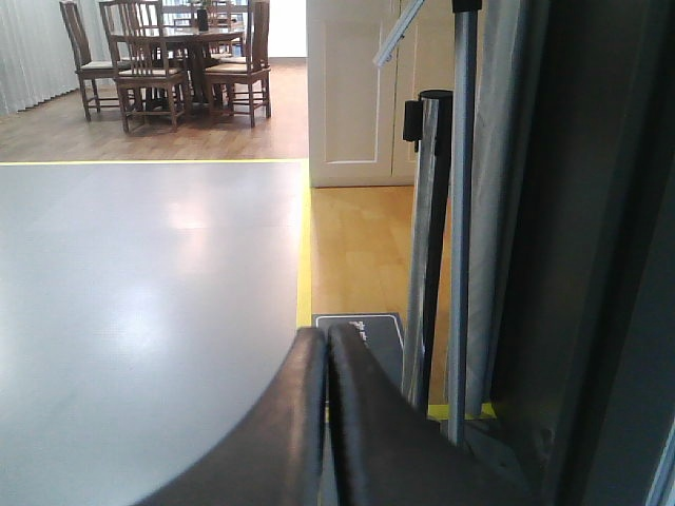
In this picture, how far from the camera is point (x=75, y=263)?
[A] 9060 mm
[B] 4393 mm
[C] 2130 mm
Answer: C
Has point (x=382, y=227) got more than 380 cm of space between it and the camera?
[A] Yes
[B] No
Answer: B
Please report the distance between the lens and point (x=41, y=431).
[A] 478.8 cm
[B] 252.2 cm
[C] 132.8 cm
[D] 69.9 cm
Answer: C
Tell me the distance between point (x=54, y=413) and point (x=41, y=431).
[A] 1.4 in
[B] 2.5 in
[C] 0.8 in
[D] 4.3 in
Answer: B
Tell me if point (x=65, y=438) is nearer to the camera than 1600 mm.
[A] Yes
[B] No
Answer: A
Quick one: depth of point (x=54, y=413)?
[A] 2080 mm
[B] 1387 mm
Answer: B
